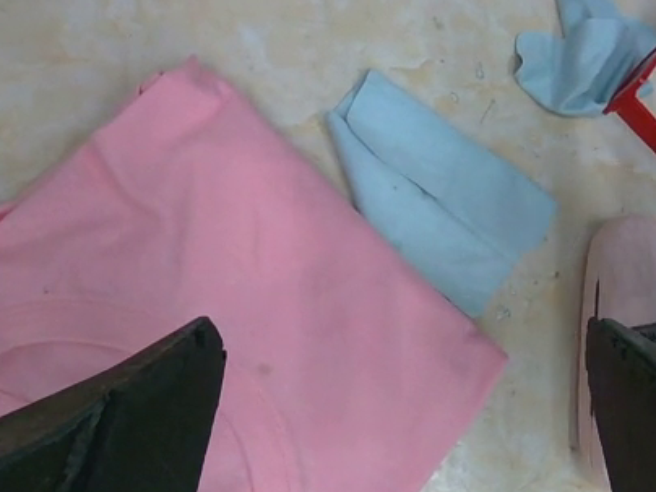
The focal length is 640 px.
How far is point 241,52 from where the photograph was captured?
346mm

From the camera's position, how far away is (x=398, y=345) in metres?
0.32

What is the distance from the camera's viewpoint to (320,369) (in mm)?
306

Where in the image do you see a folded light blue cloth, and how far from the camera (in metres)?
(442,189), 0.356 metres

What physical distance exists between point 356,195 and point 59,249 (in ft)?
0.47

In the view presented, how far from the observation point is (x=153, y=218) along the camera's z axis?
0.30 metres

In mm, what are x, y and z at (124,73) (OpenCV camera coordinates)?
(-101, -86, 330)

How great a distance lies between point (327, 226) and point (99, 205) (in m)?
0.10

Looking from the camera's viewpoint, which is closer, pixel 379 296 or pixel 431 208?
pixel 379 296

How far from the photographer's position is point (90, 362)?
0.945 feet

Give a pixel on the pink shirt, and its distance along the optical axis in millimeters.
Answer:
[263, 270], 305 millimeters

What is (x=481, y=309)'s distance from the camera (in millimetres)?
352

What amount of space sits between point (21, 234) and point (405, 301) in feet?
0.58

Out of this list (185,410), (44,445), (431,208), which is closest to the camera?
(44,445)

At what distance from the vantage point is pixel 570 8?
1.285 ft

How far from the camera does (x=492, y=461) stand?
0.34 meters

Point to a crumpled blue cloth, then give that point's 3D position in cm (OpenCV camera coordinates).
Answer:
(580, 51), at (15.5, -12.0, 37.4)

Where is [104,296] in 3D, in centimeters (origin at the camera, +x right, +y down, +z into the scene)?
(-9.8, 2.2, 29.2)

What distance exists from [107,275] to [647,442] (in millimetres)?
243

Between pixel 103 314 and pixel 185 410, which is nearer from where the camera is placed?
pixel 185 410
